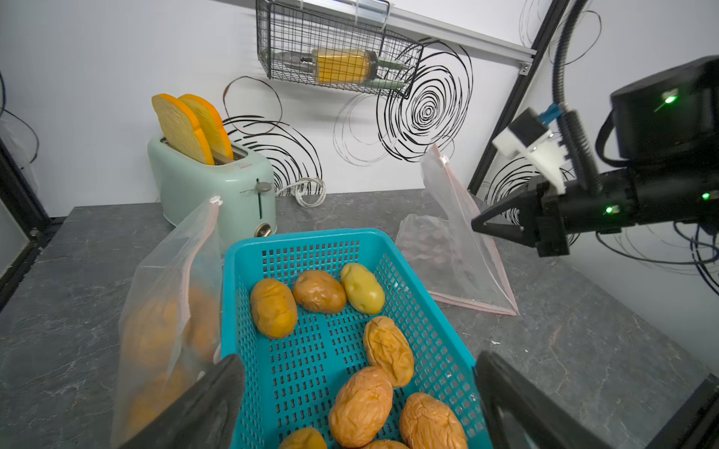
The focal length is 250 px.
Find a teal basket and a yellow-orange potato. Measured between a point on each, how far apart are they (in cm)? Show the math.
Teal basket: at (298, 368), depth ≈ 34.9 cm
Yellow-orange potato: at (363, 403), depth ≈ 28.1 cm
Gap across the image ≈ 8.9 cm
Depth gap = 34.9 - 28.1 = 6.8 cm
Straight-line distance = √(gap across the image² + depth gap²) = √(8.9² + 6.8²) = 11.2 cm
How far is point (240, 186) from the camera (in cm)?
41.2
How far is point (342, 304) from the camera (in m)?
0.41
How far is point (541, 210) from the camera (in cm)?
28.7
